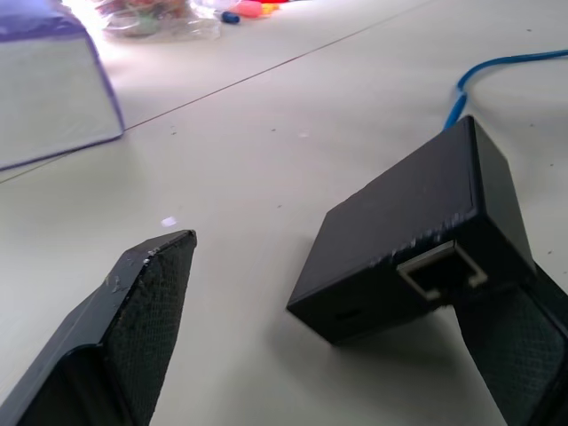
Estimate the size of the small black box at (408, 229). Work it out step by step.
Real size ≈ 5.4 cm
Opposite edges: (304, 266), (514, 192)
Size in pixels = sqrt((514 - 304)^2 + (266 - 192)^2) = 223 px
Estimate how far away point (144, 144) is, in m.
0.196
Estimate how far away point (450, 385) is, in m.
0.080
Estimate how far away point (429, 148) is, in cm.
9.7
